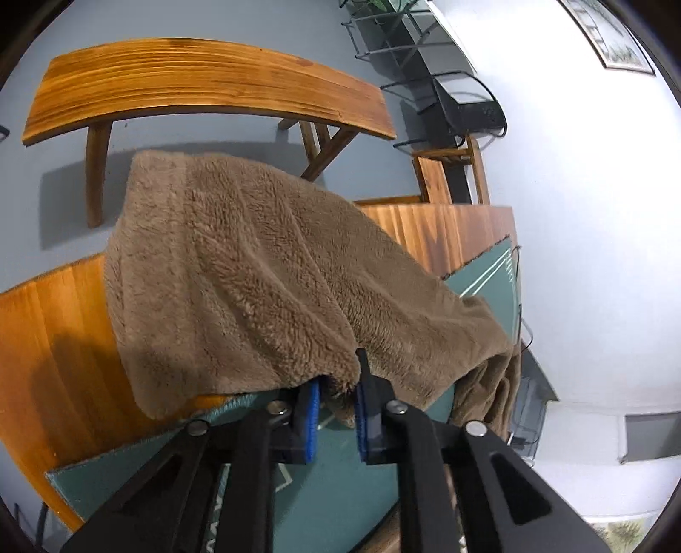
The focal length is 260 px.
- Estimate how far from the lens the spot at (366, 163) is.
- 126.2 cm
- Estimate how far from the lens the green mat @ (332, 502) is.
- 13.1 cm
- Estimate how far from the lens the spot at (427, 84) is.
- 161.0 cm
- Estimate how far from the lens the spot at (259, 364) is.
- 9.8 cm
